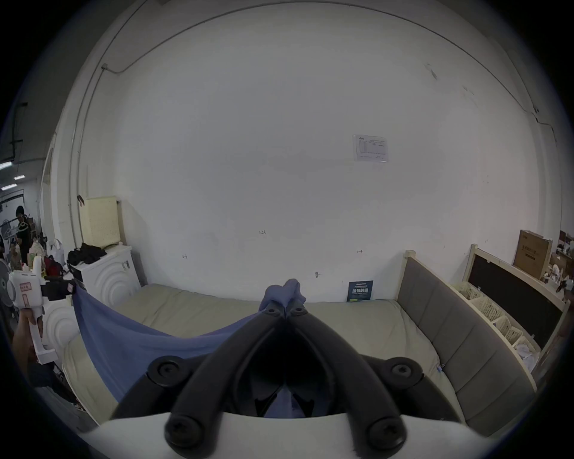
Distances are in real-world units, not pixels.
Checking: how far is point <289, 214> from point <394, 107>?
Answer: Around 1017 millimeters
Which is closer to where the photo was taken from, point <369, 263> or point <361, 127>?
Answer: Point <361, 127>
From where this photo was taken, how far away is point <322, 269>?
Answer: Around 1052 millimeters
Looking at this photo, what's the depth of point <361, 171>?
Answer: Around 906 millimeters
